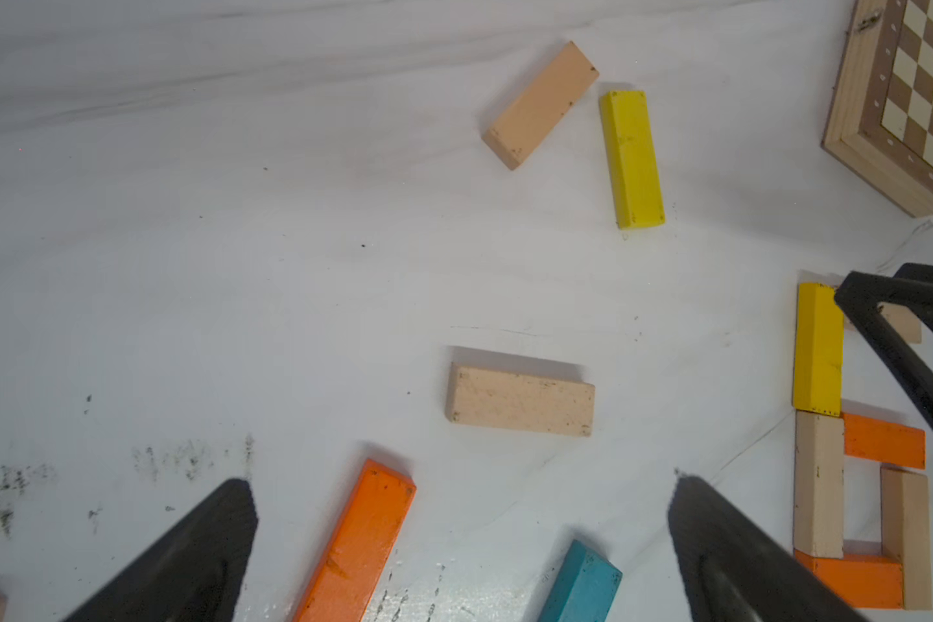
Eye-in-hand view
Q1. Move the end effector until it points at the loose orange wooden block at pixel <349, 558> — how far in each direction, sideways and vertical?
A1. Left 57mm, down 135mm

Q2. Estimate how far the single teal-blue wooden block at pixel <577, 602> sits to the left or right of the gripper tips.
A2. Right 63mm

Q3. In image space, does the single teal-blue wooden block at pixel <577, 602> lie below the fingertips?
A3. Yes

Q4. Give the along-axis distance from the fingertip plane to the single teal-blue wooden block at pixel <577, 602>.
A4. Approx. 75mm

